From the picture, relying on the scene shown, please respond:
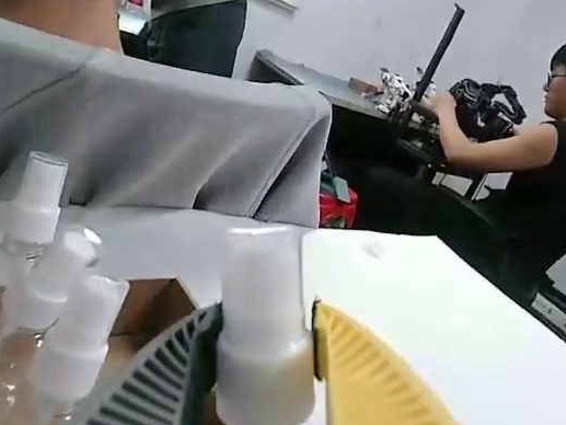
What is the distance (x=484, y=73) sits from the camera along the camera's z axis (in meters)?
2.883

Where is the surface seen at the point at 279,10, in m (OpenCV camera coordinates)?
(-0.016, -0.984, 2.412)

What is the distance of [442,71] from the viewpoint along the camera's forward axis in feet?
9.854

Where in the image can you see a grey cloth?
(147, 133)

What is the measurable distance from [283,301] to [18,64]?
330mm

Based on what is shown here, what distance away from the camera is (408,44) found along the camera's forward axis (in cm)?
279.8

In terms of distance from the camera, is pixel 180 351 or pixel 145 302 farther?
pixel 145 302

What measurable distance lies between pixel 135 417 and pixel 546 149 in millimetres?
1448

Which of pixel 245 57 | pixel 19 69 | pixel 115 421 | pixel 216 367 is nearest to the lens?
pixel 115 421

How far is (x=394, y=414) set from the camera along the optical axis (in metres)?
0.085

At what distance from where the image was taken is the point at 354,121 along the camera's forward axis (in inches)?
77.94

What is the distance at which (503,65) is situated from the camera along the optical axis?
9.219ft

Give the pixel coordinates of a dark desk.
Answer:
[300, 70]

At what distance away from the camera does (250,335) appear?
11.0cm

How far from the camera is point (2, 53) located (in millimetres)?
343

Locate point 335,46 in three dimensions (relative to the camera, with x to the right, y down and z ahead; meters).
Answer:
(0.279, -0.881, 2.631)

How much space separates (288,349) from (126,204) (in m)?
0.422

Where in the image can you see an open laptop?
(442, 45)

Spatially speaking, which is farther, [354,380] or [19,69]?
[19,69]

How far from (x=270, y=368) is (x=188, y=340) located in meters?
0.020
